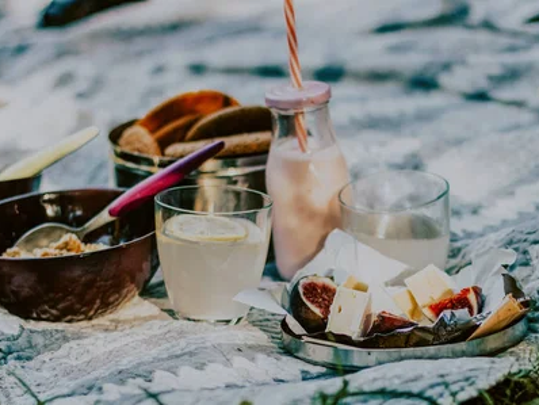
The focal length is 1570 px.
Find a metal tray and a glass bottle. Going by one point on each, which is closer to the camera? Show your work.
Metal tray: pixel (398, 355), depth ≈ 115.2 cm
Glass bottle: pixel (304, 174), depth ≈ 135.2 cm
Compare the depths: 115.2 < 135.2
Closer: metal tray
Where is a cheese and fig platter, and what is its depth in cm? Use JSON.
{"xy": [397, 309], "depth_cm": 122.0}
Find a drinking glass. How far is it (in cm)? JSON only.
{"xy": [211, 247], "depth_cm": 126.8}
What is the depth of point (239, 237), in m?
1.27
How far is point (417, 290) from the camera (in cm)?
122.2
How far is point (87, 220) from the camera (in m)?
1.41
